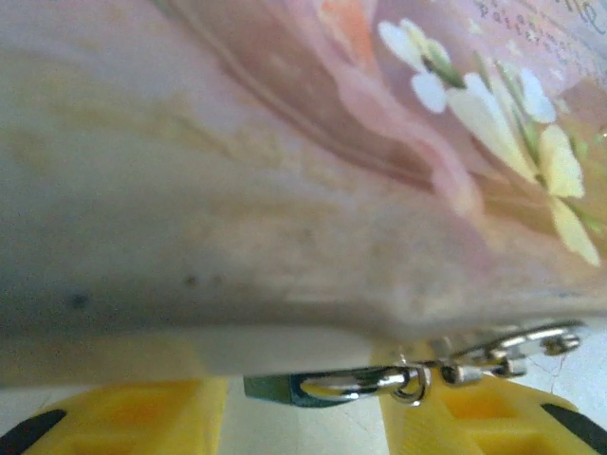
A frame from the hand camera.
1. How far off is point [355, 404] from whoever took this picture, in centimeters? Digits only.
12
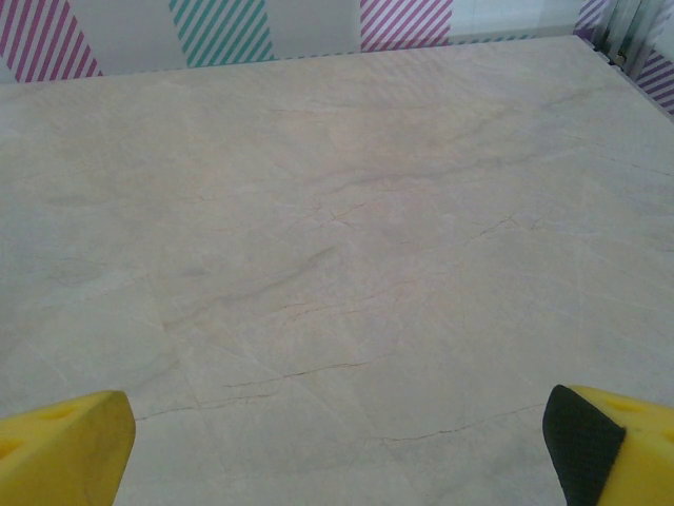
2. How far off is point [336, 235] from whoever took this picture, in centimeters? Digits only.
23
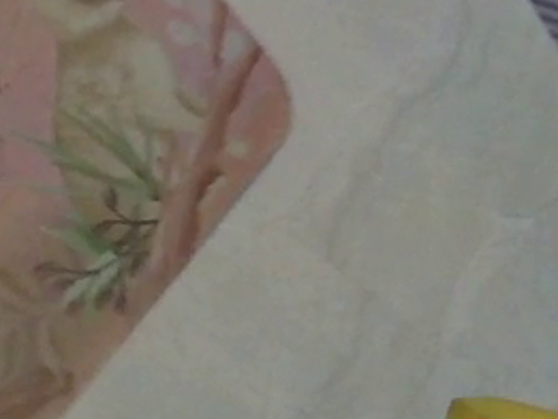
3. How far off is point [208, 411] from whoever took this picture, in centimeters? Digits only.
27
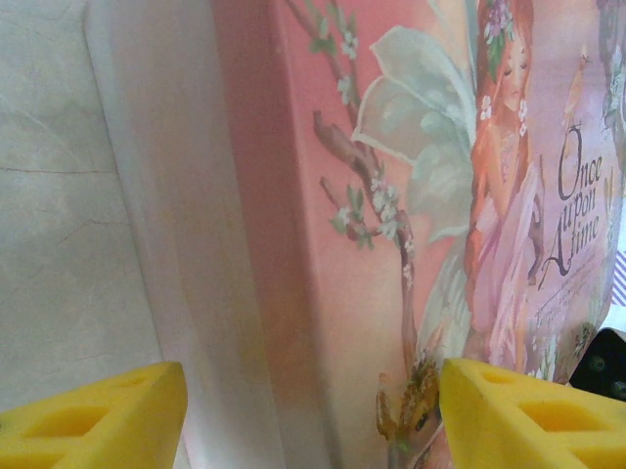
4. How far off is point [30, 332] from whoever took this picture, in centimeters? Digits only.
11
